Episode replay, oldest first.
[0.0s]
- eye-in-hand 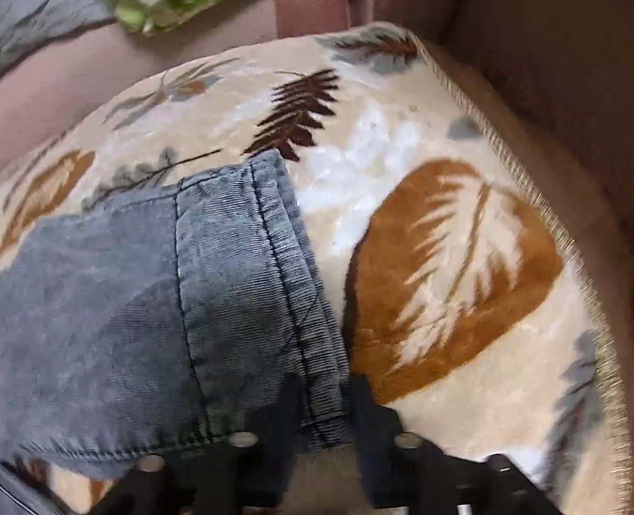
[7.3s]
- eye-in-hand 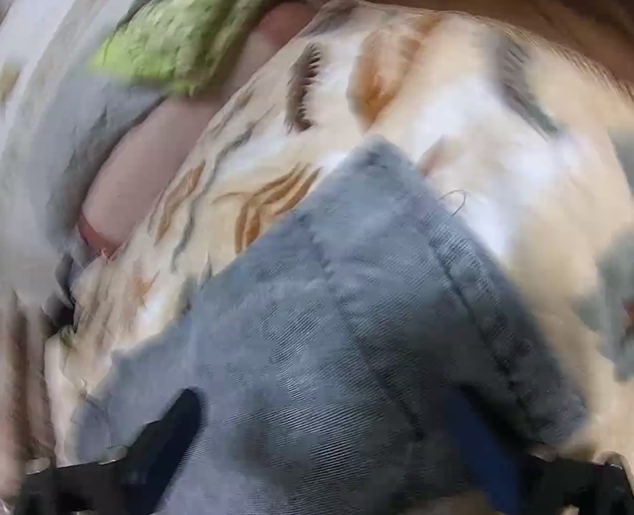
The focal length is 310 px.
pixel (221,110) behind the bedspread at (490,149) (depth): 0.400 meters
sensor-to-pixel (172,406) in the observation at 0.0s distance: 0.112 meters
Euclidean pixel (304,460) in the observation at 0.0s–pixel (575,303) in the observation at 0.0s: 0.179 meters
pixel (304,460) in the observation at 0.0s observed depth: 0.115 meters
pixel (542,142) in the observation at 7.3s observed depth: 0.127 meters
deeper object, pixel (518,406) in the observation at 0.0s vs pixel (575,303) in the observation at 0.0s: pixel (575,303) in the observation at 0.0s
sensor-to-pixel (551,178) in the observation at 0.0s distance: 0.205 meters
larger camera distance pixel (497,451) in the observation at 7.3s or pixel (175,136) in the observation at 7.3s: pixel (175,136) in the observation at 7.3s
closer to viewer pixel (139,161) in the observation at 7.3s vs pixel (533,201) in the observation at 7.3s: pixel (533,201) in the observation at 7.3s
